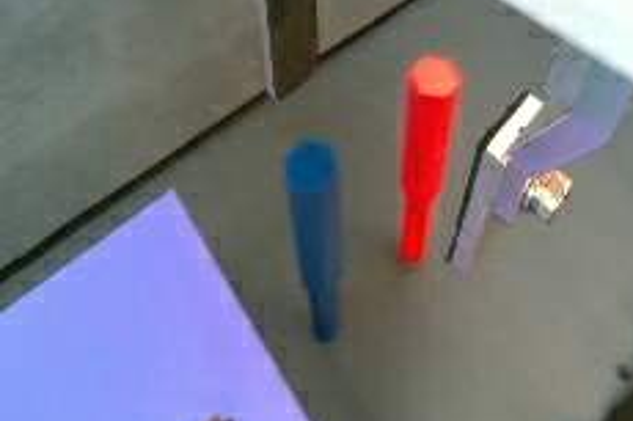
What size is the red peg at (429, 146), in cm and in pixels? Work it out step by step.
Physical size ≈ 9.8 cm
Endpoints: (422, 258), (436, 60)
Size in the image = √((436 - 422)² + (258 - 60)²) = 198 px
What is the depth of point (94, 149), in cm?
28.1
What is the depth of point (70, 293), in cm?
19.7
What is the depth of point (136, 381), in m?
0.177
